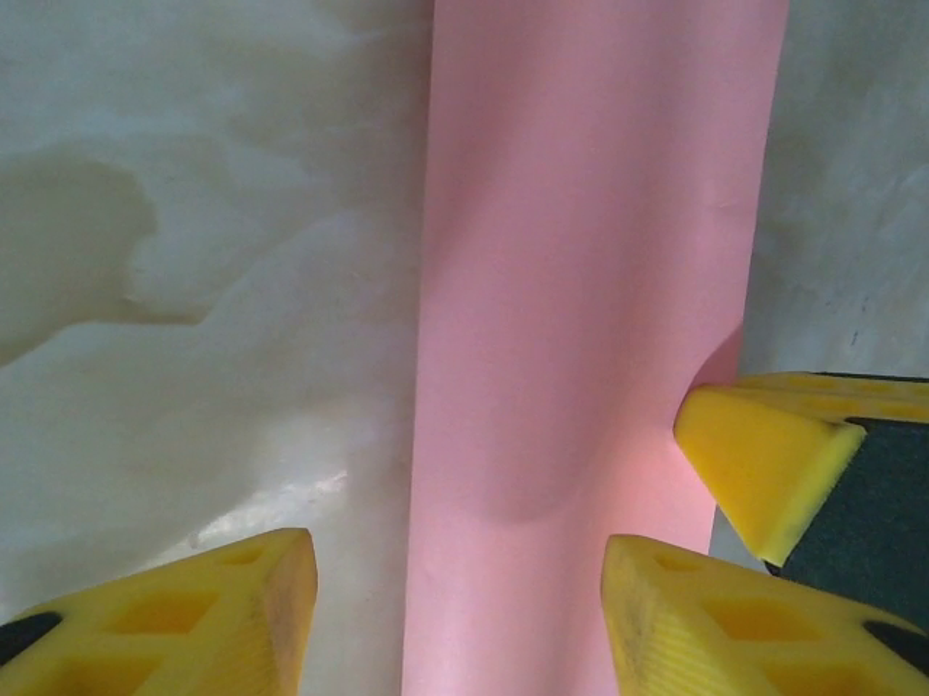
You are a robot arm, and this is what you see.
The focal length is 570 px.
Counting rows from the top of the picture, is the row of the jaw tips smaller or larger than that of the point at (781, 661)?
smaller
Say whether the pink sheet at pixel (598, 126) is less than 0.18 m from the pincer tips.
yes
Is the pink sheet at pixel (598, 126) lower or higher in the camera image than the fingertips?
higher
